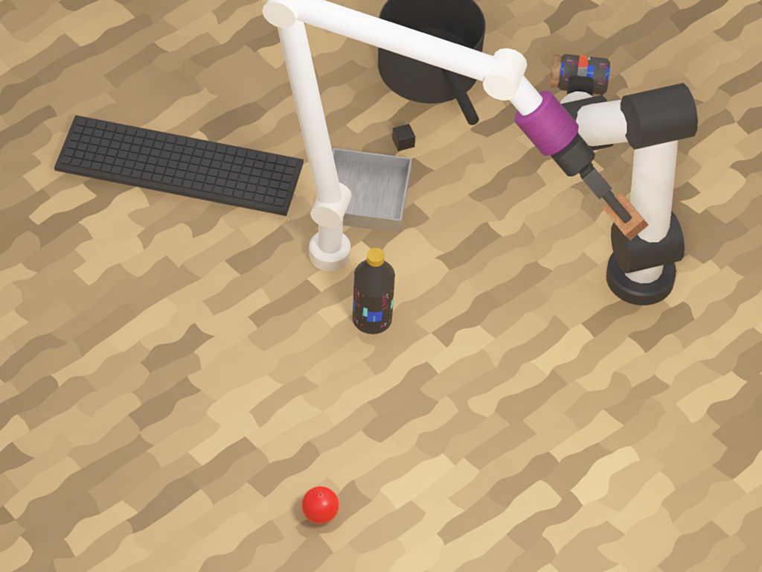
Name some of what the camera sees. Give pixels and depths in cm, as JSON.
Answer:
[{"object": "jar", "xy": [571, 68], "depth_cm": 420.9}, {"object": "tray", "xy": [373, 188], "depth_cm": 427.4}]

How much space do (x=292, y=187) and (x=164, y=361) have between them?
43.7 centimetres

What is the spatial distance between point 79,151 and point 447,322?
0.756m

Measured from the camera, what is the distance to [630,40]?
14.848ft

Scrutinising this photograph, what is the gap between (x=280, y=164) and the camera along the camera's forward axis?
14.061 feet

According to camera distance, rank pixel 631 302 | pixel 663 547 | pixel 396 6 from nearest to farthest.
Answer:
pixel 663 547 < pixel 631 302 < pixel 396 6

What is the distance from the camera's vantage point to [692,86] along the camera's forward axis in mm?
4460

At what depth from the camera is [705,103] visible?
443.3cm

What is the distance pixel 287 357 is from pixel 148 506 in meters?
0.377

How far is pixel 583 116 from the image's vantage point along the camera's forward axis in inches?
156.86

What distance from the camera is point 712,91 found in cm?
445.3

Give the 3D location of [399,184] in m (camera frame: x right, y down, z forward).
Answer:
(0.035, -0.185, 4.282)

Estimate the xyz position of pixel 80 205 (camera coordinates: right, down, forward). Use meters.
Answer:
(-0.540, -0.145, 4.230)

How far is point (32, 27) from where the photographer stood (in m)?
4.490

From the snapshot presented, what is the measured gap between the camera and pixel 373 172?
14.099 feet

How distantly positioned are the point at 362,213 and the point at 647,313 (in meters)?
0.542

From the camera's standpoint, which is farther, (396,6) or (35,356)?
(396,6)

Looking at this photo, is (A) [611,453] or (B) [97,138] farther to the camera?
(B) [97,138]
